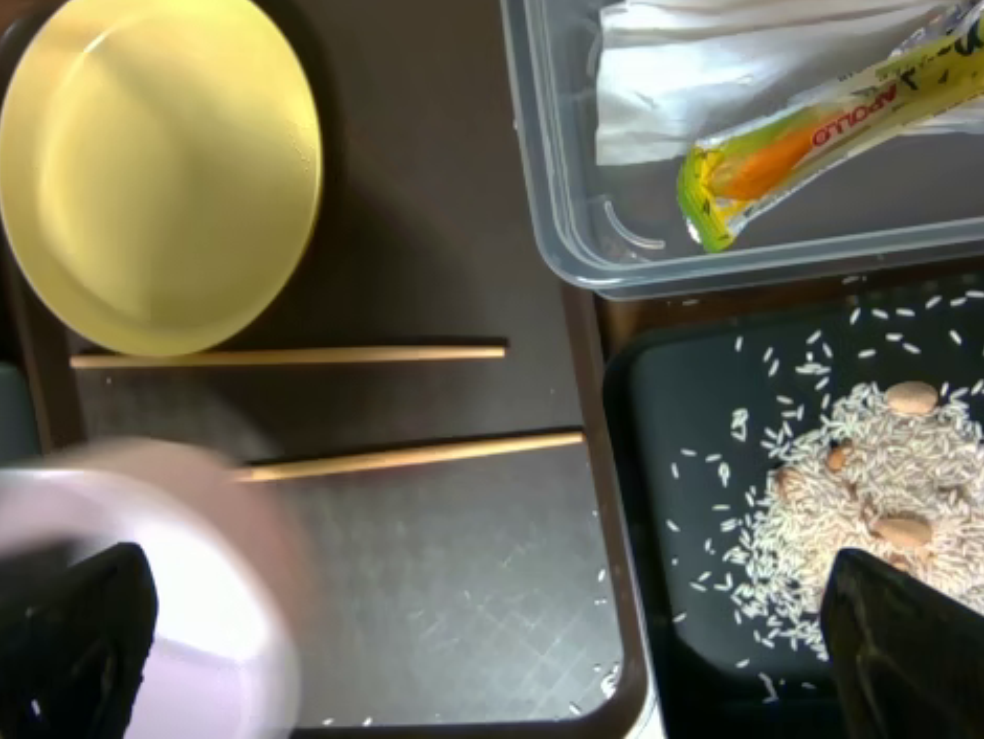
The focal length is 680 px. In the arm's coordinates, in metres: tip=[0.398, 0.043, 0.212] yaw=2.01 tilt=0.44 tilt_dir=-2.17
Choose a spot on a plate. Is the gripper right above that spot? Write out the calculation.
Plate: pixel (162, 143)
Where the gripper would land: (592, 413)
Gap right in the picture ≈ -0.217 m
Gap up in the picture ≈ 0.128 m
Picture right, in the arm's axes = (cos(yaw), sin(yaw)) = (cos(2.01), sin(2.01)) = (-0.425, 0.905)
Picture up, in the arm's axes = (-sin(yaw), cos(yaw)) = (-0.905, -0.425)
Move = gap right × picture right + gap up × picture up = -0.217 × (-0.425, 0.905) + 0.128 × (-0.905, -0.425) = (-0.024, -0.251) m
Goal = tip + move = (0.398, 0.043) + (-0.024, -0.251) = (0.374, -0.208) m
Distance to move = √((-0.024)² + (-0.251)²) = 0.252 m
Lined up (within 0.02 m)? 0.252 ≥ 0.02, so no
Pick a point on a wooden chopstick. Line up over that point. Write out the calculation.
Wooden chopstick: pixel (446, 453)
Where the gripper would land: (592, 413)
Gap right in the picture ≈ -0.067 m
Gap up in the picture ≈ -0.023 m
Picture right, in the arm's axes = (cos(yaw), sin(yaw)) = (cos(2.01), sin(2.01)) = (-0.425, 0.905)
Picture up, in the arm's axes = (-sin(yaw), cos(yaw)) = (-0.905, -0.425)
Move = gap right × picture right + gap up × picture up = -0.067 × (-0.425, 0.905) + (-0.023) × (-0.905, -0.425) = (0.049, -0.051) m
Goal = tip + move = (0.398, 0.043) + (0.049, -0.051) = (0.447, -0.008) m
Distance to move = √(0.049² + (-0.051)²) = 0.071 m
Lined up before the move (within 0.02 m)? 0.071 ≥ 0.02, so no
